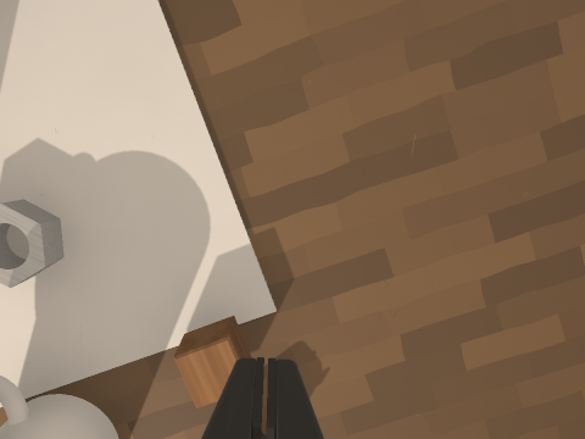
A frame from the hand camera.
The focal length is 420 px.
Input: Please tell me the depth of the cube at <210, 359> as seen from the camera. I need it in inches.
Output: 8
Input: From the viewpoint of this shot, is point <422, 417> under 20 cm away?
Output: nope
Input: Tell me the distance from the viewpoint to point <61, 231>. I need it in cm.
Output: 23
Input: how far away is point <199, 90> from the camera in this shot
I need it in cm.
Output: 22
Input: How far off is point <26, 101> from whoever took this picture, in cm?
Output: 22
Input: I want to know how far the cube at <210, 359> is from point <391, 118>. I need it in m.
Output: 0.16
